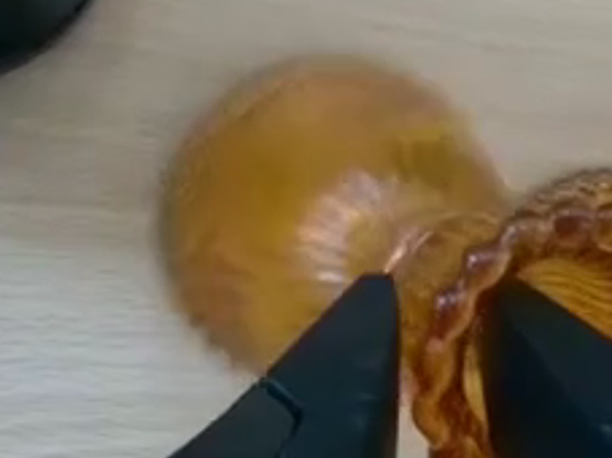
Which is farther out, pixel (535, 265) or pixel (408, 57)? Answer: Pixel (408, 57).
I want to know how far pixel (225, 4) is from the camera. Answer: Roughly 0.167m.
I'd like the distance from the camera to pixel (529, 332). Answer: Roughly 0.087m.
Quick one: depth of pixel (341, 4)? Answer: Roughly 0.173m.
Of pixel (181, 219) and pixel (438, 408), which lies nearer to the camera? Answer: Pixel (438, 408).
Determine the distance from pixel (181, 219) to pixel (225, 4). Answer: Roughly 0.042m.
